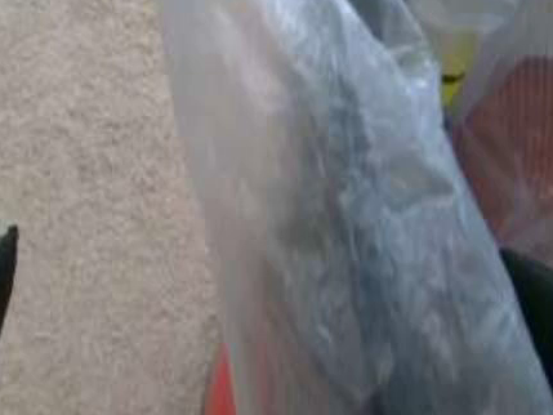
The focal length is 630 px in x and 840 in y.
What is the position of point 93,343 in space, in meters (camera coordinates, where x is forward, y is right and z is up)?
(0.333, -0.099, -0.055)

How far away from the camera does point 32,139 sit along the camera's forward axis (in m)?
0.360

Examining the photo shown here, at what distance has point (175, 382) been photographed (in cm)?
34.0

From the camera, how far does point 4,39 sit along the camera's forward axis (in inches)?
14.75

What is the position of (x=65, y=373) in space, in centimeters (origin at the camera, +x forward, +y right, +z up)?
(32.4, -11.2, -6.6)

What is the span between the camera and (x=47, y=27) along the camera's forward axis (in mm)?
385

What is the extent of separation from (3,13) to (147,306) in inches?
6.50

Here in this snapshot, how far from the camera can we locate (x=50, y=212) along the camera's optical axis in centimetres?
35.0

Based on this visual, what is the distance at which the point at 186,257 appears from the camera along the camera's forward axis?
36.5 cm

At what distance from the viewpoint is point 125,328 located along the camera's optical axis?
1.118 feet

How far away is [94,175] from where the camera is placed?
14.32 inches

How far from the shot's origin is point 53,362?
32.4 cm

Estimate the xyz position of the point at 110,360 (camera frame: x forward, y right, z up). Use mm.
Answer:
(333, -90, -62)
